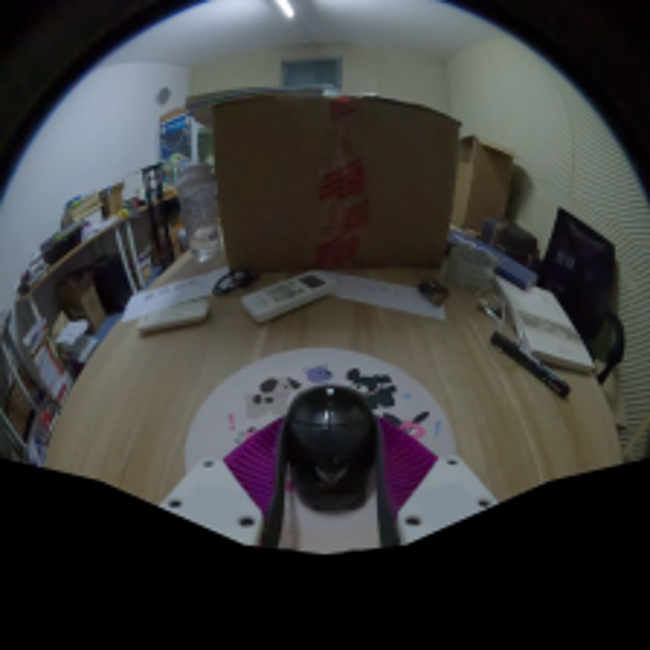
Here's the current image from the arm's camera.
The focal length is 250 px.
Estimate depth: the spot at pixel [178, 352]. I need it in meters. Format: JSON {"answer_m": 0.277}
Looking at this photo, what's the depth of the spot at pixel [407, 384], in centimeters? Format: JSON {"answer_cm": 23.9}
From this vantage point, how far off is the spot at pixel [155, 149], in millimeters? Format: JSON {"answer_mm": 2125}
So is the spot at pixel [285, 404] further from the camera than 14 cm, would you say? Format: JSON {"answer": true}
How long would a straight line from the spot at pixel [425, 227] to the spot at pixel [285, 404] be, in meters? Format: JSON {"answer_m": 0.383}
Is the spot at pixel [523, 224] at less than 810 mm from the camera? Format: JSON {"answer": false}
